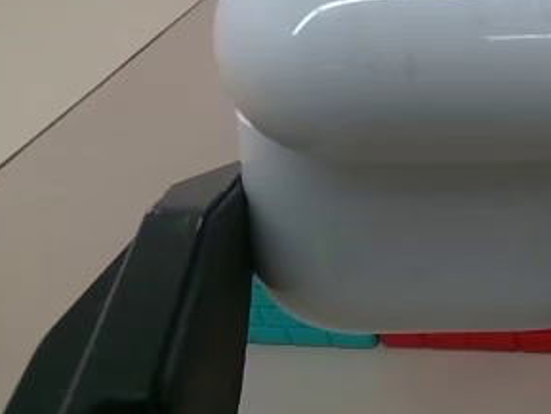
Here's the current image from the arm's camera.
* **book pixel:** No book in view
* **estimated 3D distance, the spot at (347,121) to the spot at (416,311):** 3.1 cm
